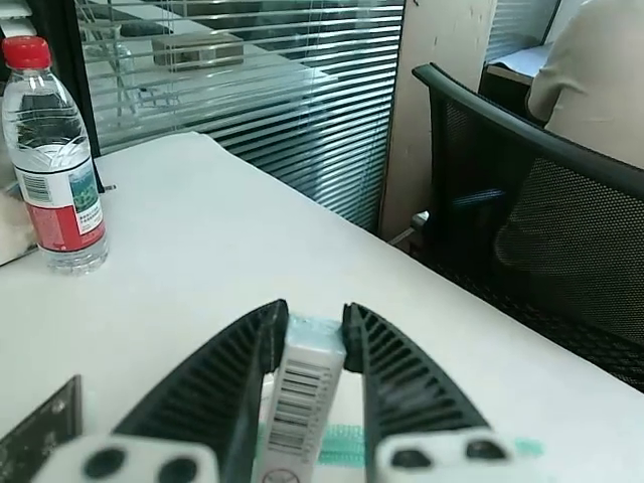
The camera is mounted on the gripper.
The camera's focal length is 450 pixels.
the point at column 360, row 180 depth beyond the point at column 612, row 39 (inches): 29
true distance the point at column 438, row 179 to the point at column 58, row 130 (inches): 20
depth offset the point at column 307, row 246 relative to the point at column 58, row 130 (inches): 6
the point at column 438, row 179 camera distance (inches): 28
distance between the point at column 360, row 180 and the point at column 32, row 348 (inches): 42
the point at column 70, row 360 depth (inches): 15
the point at column 32, row 348 depth value (inches): 15
